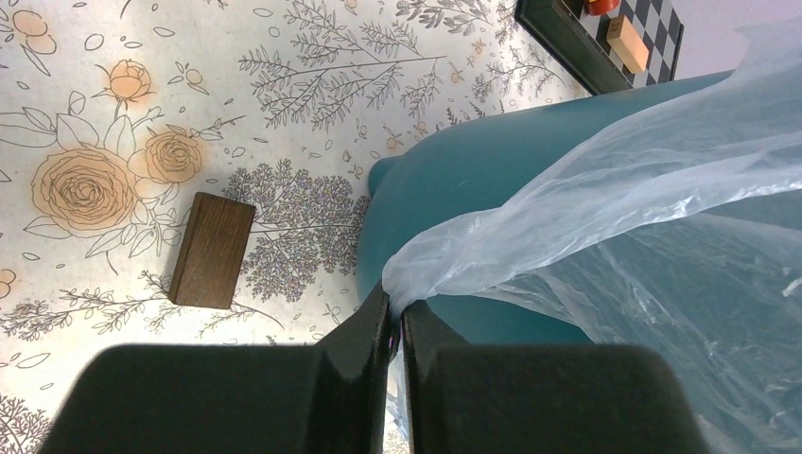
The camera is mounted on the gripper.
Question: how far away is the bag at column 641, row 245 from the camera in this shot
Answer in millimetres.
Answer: Its depth is about 140 mm.

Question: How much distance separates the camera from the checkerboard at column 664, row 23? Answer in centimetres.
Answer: 51.9 cm.

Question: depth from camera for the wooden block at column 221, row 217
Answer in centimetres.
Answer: Roughly 21.6 cm.

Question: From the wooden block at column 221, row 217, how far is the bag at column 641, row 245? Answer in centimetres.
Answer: About 19.6 cm.

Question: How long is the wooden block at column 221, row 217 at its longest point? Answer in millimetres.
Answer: It's 59 mm long.

